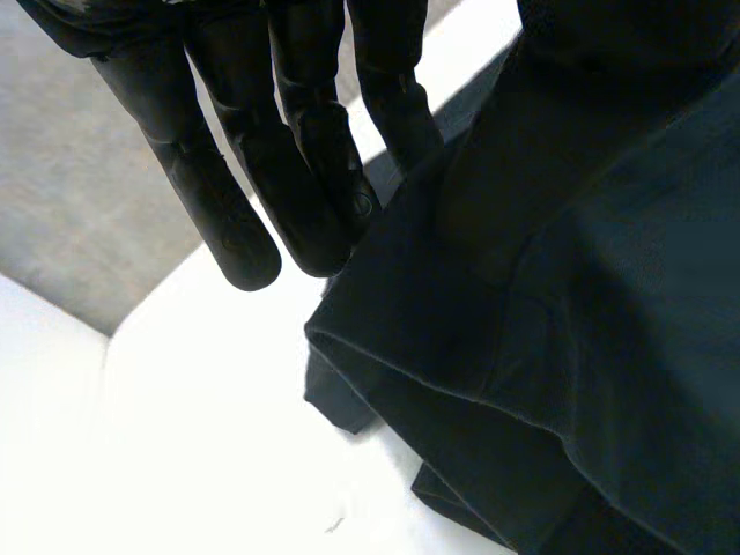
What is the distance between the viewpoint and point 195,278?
649mm

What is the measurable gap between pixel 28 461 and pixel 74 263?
0.336 m

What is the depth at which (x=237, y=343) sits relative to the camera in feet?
1.481

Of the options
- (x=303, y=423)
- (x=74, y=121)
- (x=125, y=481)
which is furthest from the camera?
(x=74, y=121)

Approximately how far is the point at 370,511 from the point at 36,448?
15.79 inches

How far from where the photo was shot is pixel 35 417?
0.484 m

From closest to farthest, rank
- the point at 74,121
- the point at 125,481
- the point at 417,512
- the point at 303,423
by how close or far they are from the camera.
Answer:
1. the point at 417,512
2. the point at 303,423
3. the point at 125,481
4. the point at 74,121

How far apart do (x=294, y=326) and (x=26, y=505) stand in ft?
0.932

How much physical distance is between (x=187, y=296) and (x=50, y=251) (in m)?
0.231

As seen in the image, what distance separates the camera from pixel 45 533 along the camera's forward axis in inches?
15.22

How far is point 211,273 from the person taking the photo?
0.620 metres

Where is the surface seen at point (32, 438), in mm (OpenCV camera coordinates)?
(-347, 162, 461)

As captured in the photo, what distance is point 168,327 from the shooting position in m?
0.595

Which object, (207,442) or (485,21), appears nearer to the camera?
(207,442)

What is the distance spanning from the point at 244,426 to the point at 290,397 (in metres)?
0.049

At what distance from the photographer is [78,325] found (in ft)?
2.245

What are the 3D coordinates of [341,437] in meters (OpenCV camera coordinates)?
(-0.019, 0.101, 0.292)

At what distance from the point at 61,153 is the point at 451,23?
0.591 metres

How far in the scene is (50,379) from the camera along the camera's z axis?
0.546 meters

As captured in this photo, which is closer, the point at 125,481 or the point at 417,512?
the point at 417,512

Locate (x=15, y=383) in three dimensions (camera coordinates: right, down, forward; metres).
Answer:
(-0.394, 0.113, 0.499)

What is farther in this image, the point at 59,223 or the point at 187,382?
the point at 59,223

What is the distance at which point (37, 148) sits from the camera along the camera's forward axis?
0.602 meters
